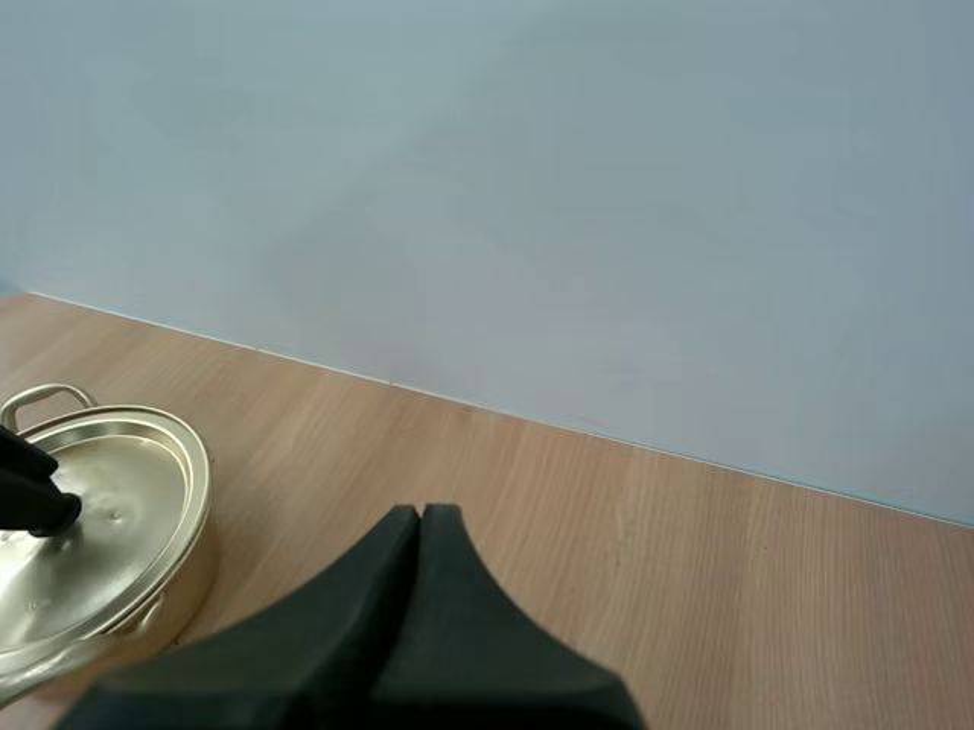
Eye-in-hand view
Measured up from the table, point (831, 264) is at 17.5 centimeters.
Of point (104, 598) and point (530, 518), point (104, 598) is higher.
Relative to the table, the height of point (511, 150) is 21.3 centimeters.
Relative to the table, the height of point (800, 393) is 8.5 centimeters.
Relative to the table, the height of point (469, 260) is 13.8 centimeters.
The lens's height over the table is 34.6 centimeters.
